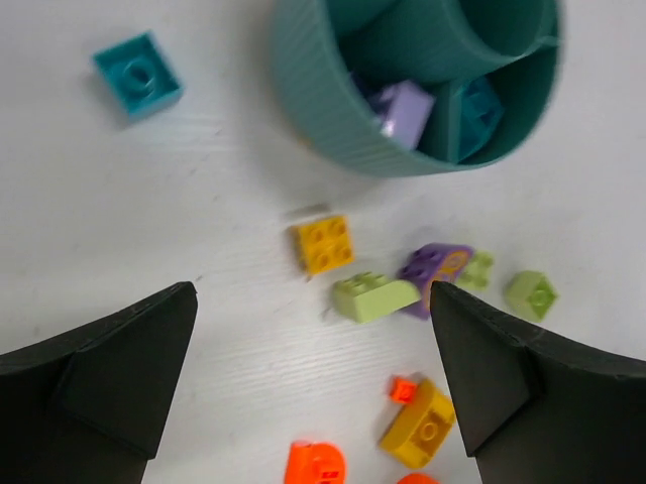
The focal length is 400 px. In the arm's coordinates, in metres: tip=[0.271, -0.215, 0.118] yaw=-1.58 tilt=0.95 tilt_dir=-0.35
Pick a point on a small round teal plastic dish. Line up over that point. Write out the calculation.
Small round teal plastic dish: pixel (324, 105)
Going straight down, the gripper lands at: (245, 271)
Gap right in the image ≈ 0.021 m
Gap up in the image ≈ 0.082 m
Image right, in the arm's axes = (cos(yaw), sin(yaw)) = (cos(-1.58), sin(-1.58)) = (-0.009, -1.000)
Image up, in the arm's axes = (-sin(yaw), cos(yaw)) = (1.000, -0.009)
Move = gap right × image right + gap up × image up = 0.021 × (-0.009, -1.000) + 0.082 × (1.000, -0.009) = (0.082, -0.022) m
New position = tip + move = (0.271, -0.215) + (0.082, -0.022) = (0.353, -0.237) m
Distance to move = √(0.082² + (-0.022)²) = 0.085 m
Already lined up (within 0.02 m)? 0.085 ≥ 0.02, so no
